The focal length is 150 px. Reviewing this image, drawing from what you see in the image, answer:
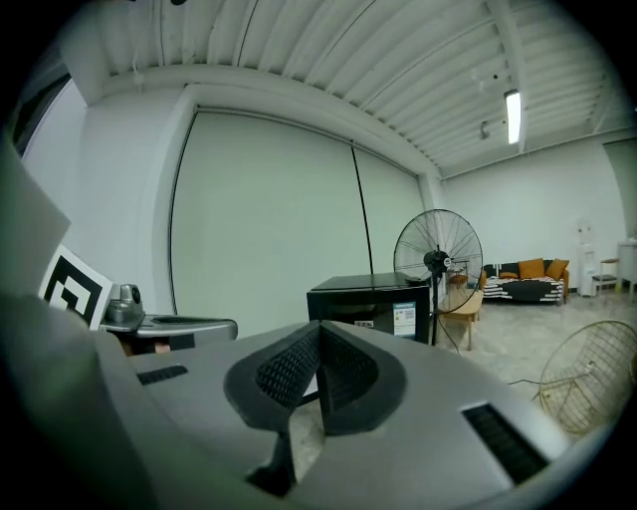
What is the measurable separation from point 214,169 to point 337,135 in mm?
1436

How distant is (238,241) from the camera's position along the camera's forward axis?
3.261ft

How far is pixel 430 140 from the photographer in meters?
1.859

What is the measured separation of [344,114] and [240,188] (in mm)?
1459

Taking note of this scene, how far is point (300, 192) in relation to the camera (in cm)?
126.9

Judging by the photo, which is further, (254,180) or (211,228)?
(254,180)

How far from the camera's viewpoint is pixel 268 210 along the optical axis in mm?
1119

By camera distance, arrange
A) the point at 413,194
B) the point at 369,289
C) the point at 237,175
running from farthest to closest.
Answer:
the point at 413,194 → the point at 237,175 → the point at 369,289

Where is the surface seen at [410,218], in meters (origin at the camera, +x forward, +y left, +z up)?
(2.130, -1.386, 0.478)

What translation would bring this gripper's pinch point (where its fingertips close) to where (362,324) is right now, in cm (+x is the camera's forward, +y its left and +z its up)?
(32.2, -13.4, -17.8)

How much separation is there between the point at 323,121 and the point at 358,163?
25.64 inches

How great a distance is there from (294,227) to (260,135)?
3.030ft

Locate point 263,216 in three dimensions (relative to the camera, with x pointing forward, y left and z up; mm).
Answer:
(1097, 446, 250)

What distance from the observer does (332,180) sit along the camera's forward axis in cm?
146.2

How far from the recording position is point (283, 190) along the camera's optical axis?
1.193 meters

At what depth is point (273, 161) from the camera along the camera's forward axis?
117.2 centimetres

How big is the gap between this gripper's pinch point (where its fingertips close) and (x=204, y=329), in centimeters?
11.1

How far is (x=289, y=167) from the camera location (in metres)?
1.240

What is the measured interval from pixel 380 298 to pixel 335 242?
39.39 inches

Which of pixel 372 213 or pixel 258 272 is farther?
pixel 372 213

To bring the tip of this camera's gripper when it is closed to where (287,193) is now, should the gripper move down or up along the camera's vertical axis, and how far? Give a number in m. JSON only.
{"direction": "up", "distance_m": 0.520}

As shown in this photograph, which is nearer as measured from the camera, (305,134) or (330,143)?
(305,134)

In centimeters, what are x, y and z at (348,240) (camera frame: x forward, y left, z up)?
(147.1, -26.9, 8.7)

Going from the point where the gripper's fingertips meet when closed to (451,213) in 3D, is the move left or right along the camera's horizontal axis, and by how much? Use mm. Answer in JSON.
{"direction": "right", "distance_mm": 978}

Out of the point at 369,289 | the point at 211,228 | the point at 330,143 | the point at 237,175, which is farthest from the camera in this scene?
the point at 330,143

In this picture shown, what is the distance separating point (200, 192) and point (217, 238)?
370 millimetres

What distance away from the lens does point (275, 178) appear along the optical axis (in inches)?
45.98
